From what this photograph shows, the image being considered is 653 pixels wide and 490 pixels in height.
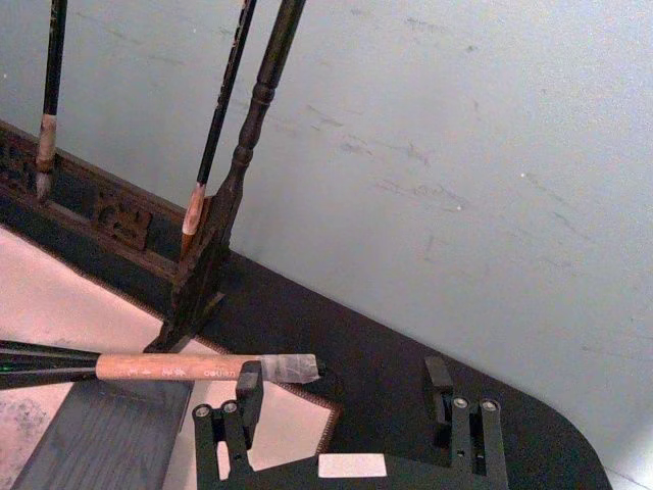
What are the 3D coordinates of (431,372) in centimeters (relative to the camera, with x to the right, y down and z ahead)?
(4.0, 4.8, 15.0)

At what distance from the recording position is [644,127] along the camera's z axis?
0.329m

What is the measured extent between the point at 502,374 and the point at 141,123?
0.495 meters

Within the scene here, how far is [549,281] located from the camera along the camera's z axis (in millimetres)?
394

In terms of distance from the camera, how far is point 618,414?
421 millimetres

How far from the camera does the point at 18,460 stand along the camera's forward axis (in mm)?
211

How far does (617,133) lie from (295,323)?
0.331 metres

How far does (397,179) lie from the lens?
0.400 m

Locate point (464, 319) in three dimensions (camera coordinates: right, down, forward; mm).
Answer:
(151, 79, 432)

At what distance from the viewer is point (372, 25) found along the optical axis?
35.8 centimetres

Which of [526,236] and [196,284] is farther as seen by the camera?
[526,236]

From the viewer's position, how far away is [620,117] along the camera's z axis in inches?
13.05

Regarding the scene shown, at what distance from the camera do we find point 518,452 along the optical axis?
35.2cm

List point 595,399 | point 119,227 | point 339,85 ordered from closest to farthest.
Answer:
1. point 119,227
2. point 339,85
3. point 595,399

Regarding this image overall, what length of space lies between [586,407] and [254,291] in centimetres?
37.7

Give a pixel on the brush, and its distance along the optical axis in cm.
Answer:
[154,365], 20.6 cm

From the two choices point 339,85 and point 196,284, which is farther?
point 339,85

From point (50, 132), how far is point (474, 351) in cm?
43.9
